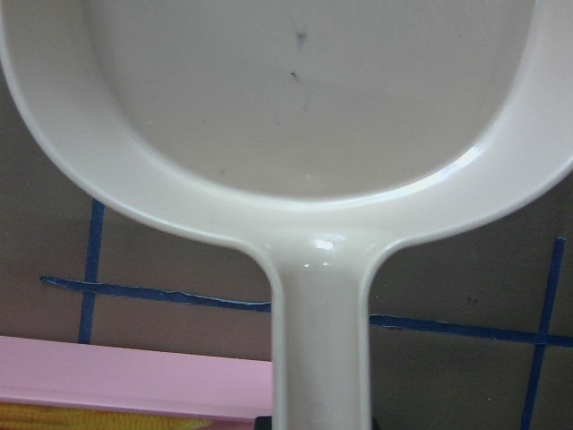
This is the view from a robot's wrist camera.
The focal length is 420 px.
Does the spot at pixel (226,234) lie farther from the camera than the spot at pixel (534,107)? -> no
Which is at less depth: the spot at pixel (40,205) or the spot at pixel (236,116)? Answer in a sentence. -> It looks like the spot at pixel (236,116) is nearer.
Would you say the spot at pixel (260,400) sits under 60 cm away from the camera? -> yes
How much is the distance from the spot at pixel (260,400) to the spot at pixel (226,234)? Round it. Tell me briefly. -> approx 18 cm
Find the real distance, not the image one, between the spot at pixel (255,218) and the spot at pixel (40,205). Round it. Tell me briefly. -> Estimated: 25 cm.
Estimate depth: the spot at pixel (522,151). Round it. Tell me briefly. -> About 17 cm.
